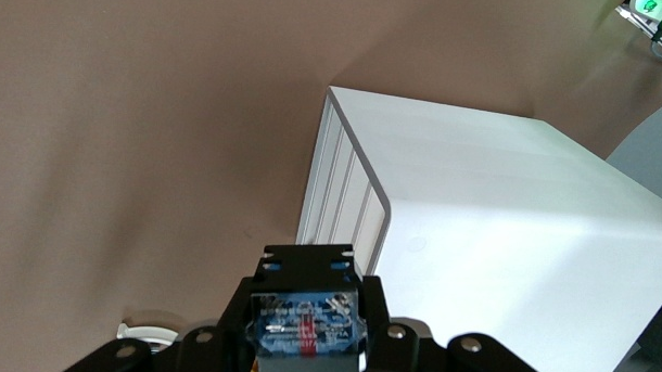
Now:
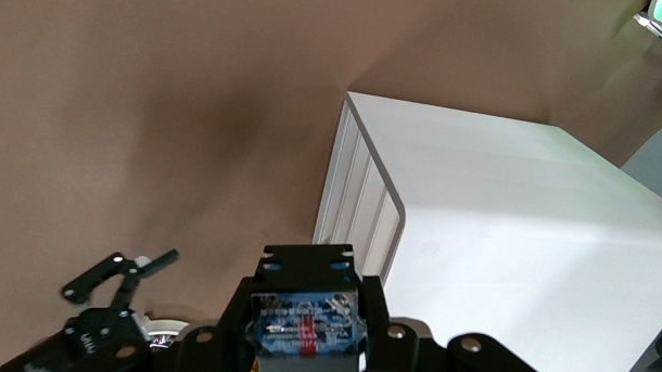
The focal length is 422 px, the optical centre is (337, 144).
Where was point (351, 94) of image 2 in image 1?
[333, 89]
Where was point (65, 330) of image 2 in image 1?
moved
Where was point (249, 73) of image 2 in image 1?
[226, 68]
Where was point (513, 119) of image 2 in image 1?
[498, 113]
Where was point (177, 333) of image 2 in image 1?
[157, 340]
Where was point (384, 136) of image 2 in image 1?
[368, 130]
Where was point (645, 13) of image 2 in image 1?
[626, 5]
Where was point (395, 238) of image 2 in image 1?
[381, 235]
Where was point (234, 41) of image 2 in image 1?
[211, 35]
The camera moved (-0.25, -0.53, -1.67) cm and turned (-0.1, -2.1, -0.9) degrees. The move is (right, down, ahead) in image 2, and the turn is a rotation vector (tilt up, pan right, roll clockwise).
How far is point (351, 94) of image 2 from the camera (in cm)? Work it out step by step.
Match in image 1: (333, 89)
Lens distortion: small
Without the rotation = (333, 89) rotated by (0.1, 2.1, 0.9) degrees = (349, 88)
Disparity in y = 88 − 94 = -6 px, too small to triangulate
Depth ≈ 56.6 cm
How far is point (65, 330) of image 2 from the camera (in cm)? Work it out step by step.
Match in image 1: it moved, so can't triangulate
Depth ≈ 37.8 cm
